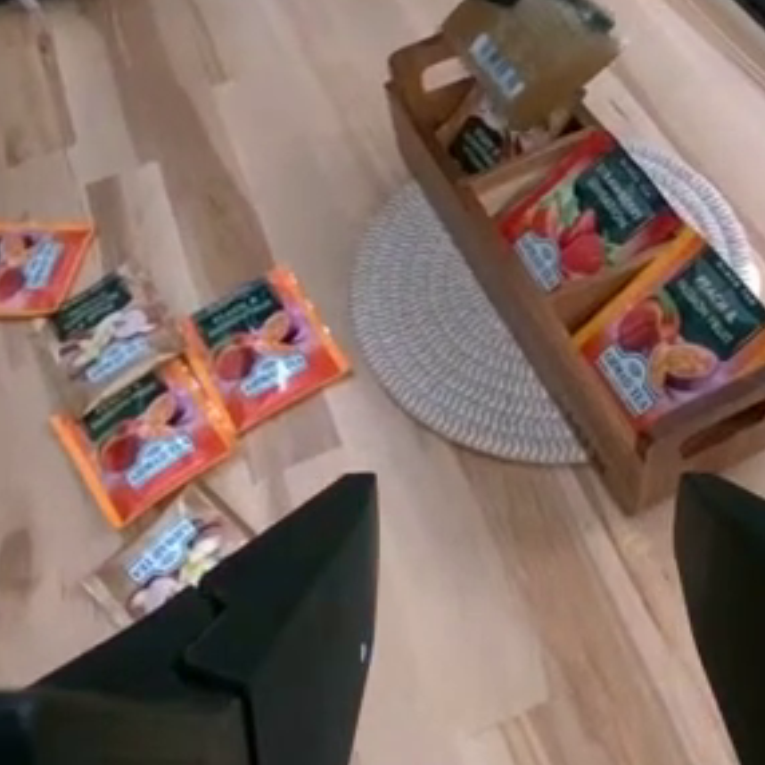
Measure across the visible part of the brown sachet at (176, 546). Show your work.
Physical span ≈ 6.4 cm
Opposite edges: (103, 607), (224, 507)
Span in the image = √((224 - 103)² + (607 - 507)²) = 157 px
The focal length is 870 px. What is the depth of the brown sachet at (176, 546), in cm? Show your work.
Distance = focal length · physical span / span in the image = 870 · 6.4 / 157 = 35.5 cm
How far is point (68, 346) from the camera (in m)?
0.44
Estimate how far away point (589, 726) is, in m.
0.32
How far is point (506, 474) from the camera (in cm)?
37.8
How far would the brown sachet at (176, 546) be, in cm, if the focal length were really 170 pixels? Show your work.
Distance = focal length · physical span / span in the image = 170 · 6.4 / 157 = 6.9 cm
